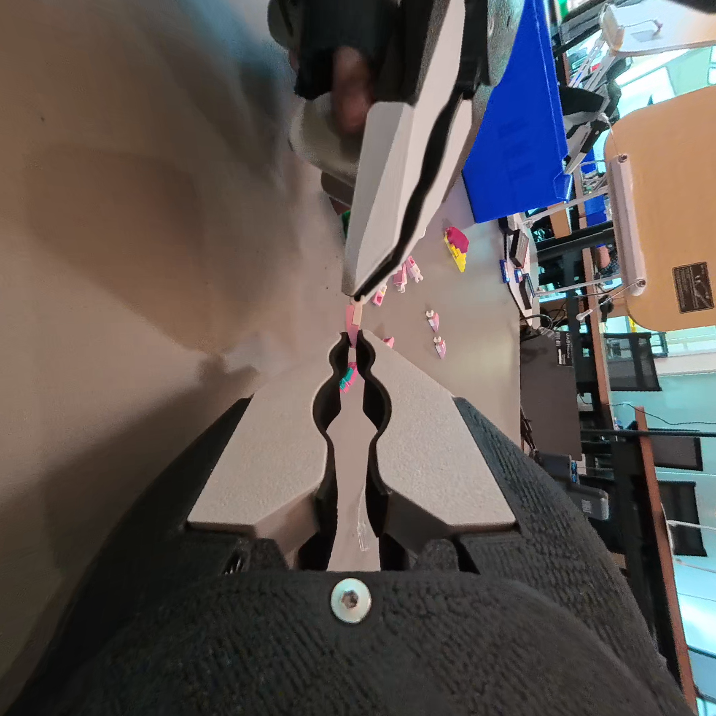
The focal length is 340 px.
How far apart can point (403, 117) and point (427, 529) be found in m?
0.119

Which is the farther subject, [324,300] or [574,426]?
[574,426]

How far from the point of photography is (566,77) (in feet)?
5.068

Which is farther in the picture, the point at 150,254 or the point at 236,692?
the point at 150,254

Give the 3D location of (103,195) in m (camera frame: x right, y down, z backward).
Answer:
(-0.084, -0.053, -0.112)

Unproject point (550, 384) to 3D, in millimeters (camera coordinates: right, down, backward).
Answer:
(355, 49, -630)

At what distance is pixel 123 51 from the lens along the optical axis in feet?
0.403

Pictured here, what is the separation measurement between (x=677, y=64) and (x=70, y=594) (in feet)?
24.303

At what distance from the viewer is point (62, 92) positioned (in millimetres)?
106

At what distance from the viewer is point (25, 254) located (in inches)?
3.71

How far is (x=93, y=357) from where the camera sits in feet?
0.340

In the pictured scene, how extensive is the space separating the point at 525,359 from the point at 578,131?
18.32 inches

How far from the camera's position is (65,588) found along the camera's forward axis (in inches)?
3.58

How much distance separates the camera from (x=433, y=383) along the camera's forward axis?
10.3cm

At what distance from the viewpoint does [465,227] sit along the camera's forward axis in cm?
41.8

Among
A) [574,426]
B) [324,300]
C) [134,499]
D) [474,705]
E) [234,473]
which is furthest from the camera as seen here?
[574,426]

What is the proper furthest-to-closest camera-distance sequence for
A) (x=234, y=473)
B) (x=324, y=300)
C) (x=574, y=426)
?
(x=574, y=426) > (x=324, y=300) > (x=234, y=473)

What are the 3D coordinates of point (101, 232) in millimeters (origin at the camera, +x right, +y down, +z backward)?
(-83, -40, -110)

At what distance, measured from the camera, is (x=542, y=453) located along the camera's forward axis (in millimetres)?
529

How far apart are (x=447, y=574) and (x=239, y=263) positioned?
0.462 feet

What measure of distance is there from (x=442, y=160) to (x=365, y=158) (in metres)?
0.044

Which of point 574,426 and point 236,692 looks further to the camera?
point 574,426

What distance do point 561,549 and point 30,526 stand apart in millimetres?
126
